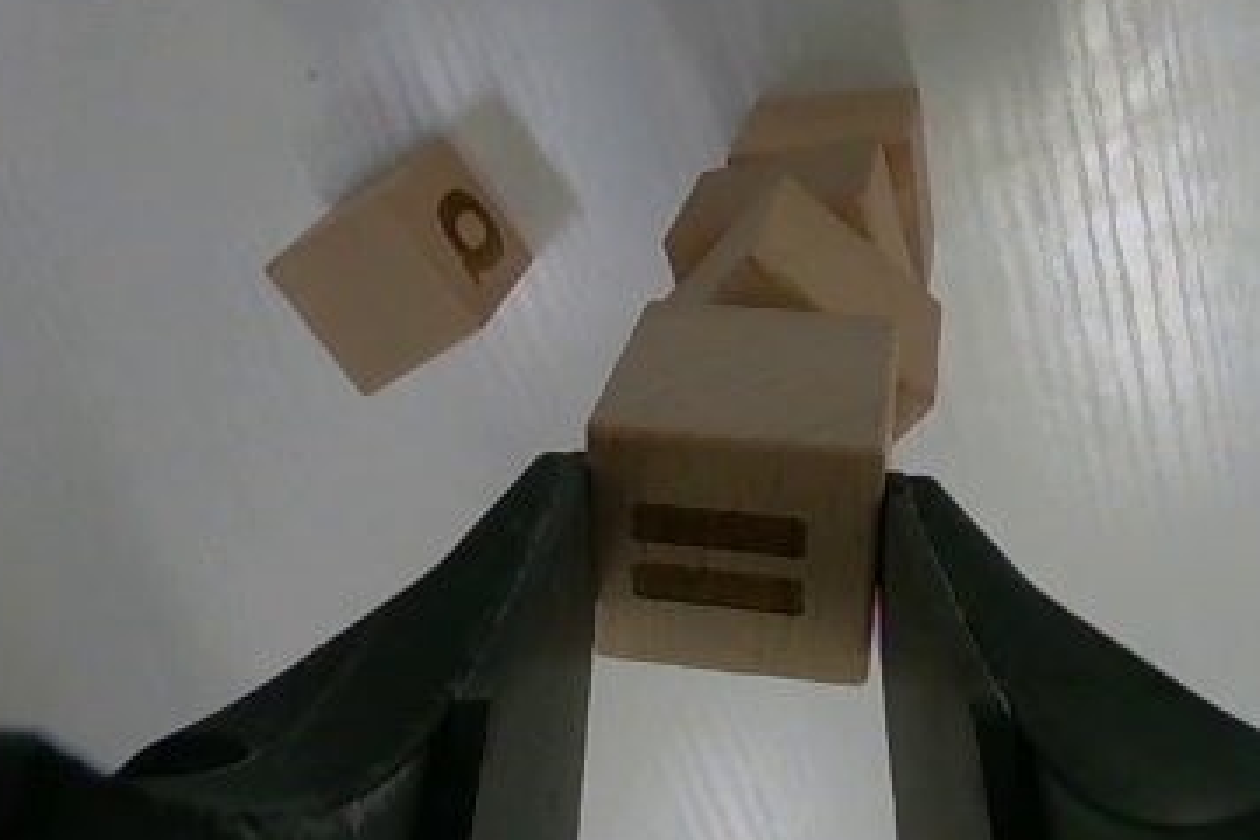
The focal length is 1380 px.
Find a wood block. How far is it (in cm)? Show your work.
Position in the image: (740, 540)
Edge pixels: (718, 666), (750, 310)
Size in pixels = sqrt((750 - 718)^2 + (666 - 310)^2) = 357 px
Physical size ≈ 3.9 cm
Depth = focal length * physical size / size in pixels = 1380 * 3.9 / 357 = 15.1 cm
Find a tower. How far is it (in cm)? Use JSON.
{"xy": [803, 302], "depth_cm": 16.2}
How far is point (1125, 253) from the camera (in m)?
0.25
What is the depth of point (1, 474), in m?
0.31
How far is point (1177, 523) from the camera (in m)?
0.27
